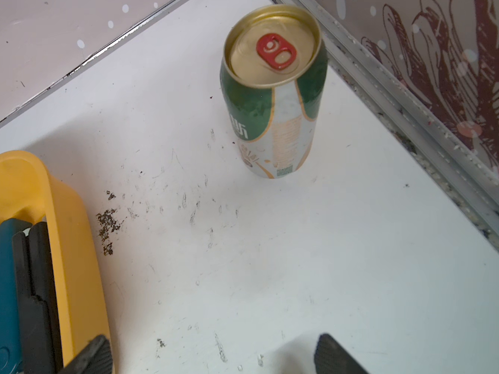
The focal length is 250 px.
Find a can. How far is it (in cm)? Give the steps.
Pixel: (273, 70)
Endpoints: (220, 82), (320, 98)
Size in the image = √((320 - 220)² + (98 - 82)²) = 101 px
True size ≈ 6.0 cm
Distance = focal length × true size / size in the image = 250 × 6.0 / 101 = 14.9 cm
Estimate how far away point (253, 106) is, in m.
0.146
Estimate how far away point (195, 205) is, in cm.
25.2
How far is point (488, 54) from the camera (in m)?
0.188
